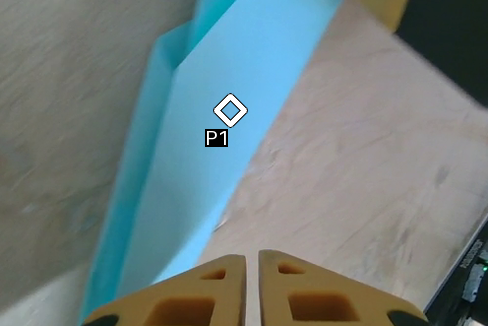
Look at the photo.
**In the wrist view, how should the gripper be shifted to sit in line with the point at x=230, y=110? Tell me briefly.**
Approximately 0.6 cm to the left and 2.4 cm up.

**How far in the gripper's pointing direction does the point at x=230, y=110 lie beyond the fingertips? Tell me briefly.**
Looks like 4.0 cm.

